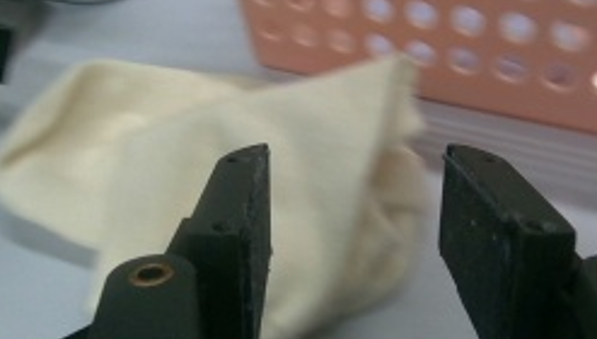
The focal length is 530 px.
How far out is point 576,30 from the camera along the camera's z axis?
0.15 metres

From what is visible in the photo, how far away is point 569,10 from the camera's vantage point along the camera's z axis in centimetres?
14.4

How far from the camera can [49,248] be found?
0.17 meters

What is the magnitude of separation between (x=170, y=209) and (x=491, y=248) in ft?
0.30

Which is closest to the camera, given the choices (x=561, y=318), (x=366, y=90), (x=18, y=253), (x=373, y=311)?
(x=561, y=318)

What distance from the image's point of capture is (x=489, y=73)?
0.563ft

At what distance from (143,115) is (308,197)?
0.303 feet

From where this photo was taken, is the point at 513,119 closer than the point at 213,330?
No

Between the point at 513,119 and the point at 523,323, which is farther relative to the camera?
the point at 513,119

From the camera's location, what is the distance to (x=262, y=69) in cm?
22.3

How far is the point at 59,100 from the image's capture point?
0.19 meters

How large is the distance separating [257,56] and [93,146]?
2.95 inches

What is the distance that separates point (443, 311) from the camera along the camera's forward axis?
0.455 ft

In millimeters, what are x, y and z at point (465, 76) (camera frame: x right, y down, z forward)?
(57, -32, 177)

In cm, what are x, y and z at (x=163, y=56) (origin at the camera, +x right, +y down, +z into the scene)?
(-6.1, -5.1, 24.0)

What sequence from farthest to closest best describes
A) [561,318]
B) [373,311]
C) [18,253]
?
[18,253], [373,311], [561,318]

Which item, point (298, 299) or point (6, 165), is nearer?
point (298, 299)

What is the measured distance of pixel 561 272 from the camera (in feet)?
0.23

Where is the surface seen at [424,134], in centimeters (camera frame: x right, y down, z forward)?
(4.4, -1.2, 18.3)

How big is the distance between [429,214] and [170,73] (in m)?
0.11

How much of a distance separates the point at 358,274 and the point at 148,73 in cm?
11.0

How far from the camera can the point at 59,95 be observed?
0.611 feet

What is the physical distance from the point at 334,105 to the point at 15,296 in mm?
116
